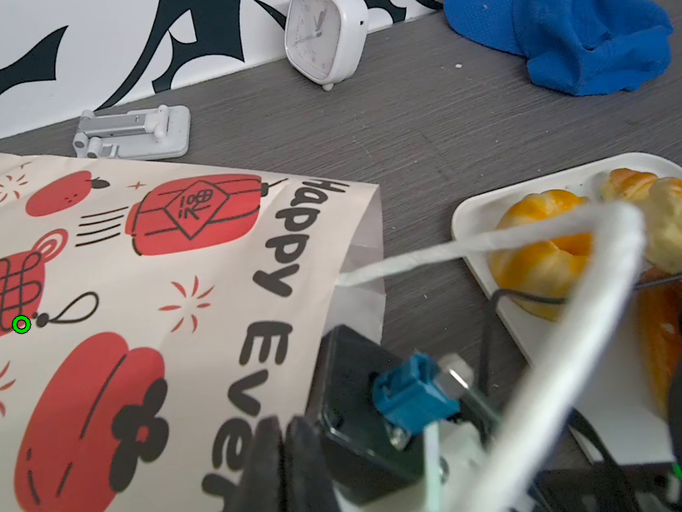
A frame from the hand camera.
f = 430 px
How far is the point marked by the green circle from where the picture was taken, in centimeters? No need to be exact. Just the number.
16
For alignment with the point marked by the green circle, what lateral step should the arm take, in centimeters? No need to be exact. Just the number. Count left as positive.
10
